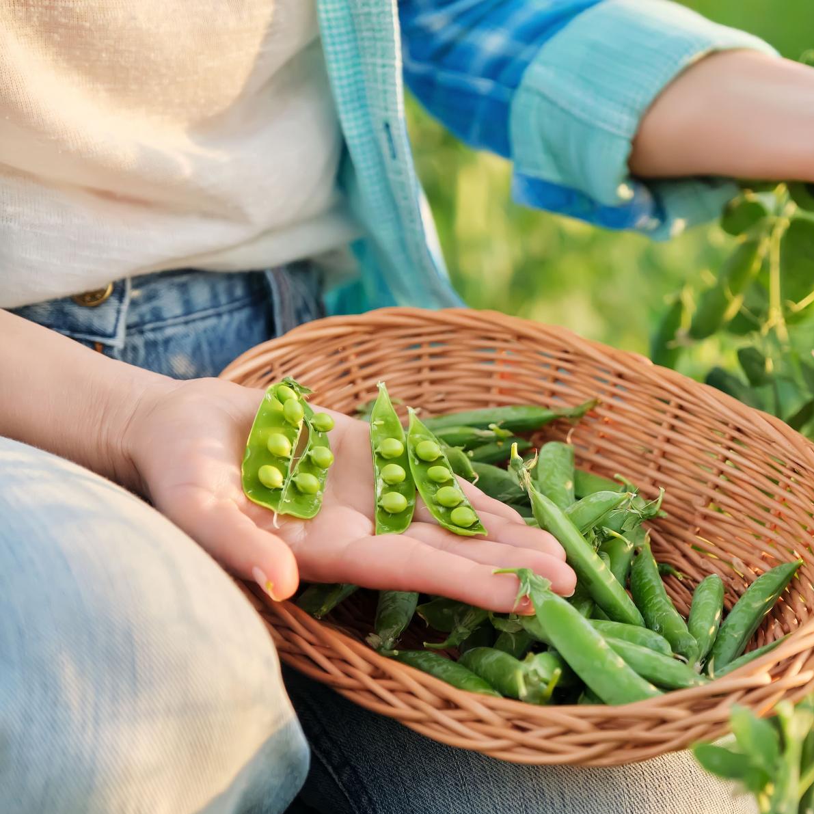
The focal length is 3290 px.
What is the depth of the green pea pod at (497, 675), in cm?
136.5
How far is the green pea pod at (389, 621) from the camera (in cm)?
140.2
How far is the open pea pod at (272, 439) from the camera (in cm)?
138.0
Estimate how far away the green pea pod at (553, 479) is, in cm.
149.2
